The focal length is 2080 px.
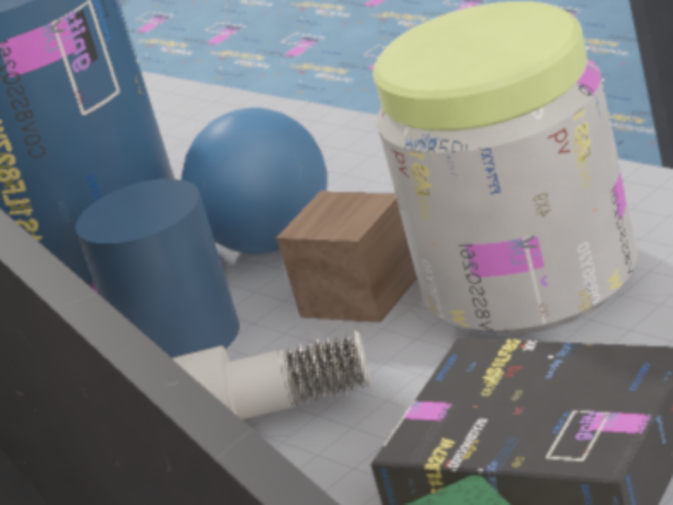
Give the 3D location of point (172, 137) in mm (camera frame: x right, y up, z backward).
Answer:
(-74, 52, -932)

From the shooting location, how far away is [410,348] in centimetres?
72.2

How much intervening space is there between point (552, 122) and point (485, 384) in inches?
3.60

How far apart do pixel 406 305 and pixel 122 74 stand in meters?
0.14

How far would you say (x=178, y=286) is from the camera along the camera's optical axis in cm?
73.3

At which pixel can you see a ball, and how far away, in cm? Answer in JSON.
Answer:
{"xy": [254, 177], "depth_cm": 77.5}

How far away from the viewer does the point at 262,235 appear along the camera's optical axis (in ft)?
2.58

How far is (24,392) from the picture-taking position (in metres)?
0.64

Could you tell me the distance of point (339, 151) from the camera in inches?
34.47

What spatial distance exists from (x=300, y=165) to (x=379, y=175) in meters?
0.07

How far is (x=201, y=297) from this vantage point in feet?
2.43

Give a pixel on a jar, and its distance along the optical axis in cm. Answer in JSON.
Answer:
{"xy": [23, 60], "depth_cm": 74.7}

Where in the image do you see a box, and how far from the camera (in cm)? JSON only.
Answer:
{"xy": [550, 433], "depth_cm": 61.1}

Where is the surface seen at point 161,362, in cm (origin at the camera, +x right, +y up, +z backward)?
(-4.3, -2.7, -50.8)

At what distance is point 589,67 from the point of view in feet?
2.29

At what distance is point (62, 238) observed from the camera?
0.78 meters
